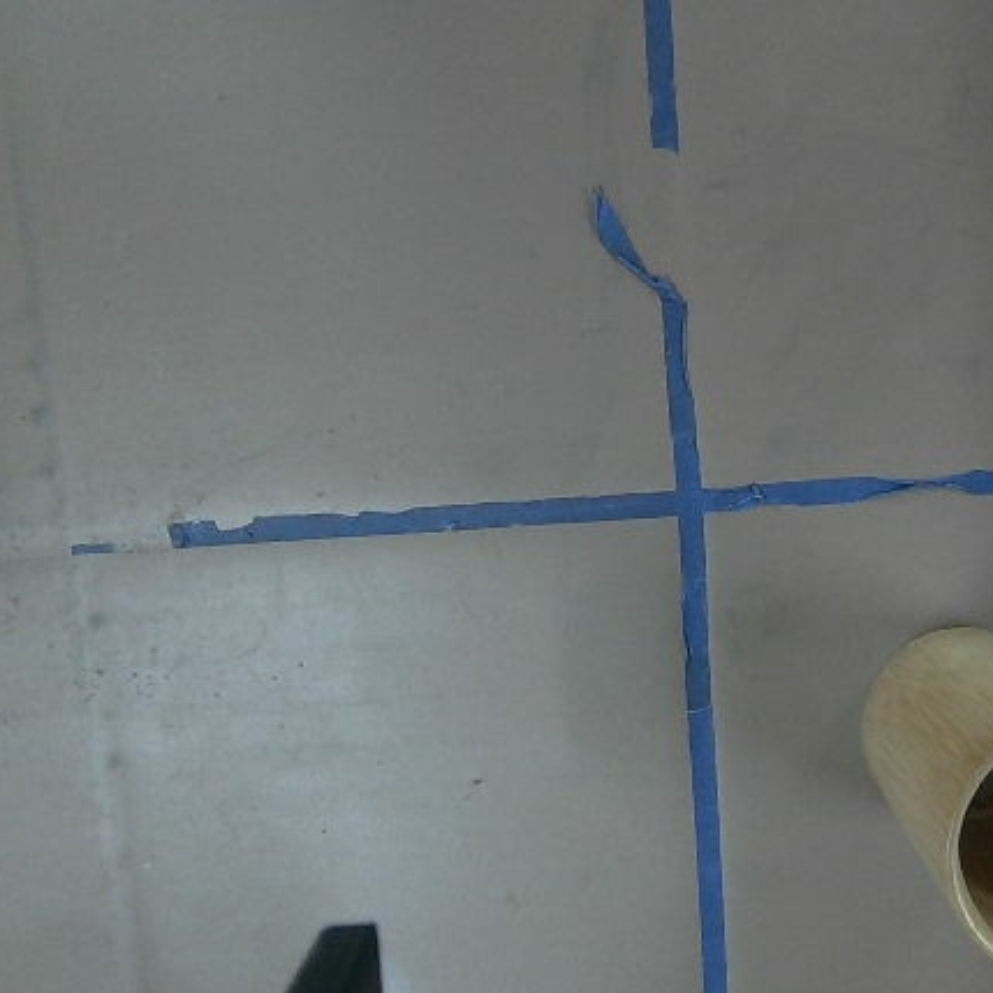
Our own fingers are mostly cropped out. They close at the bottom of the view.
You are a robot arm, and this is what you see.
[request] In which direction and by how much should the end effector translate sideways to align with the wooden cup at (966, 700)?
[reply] 9.7 cm to the right
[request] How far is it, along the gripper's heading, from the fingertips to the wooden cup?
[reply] 18.2 cm
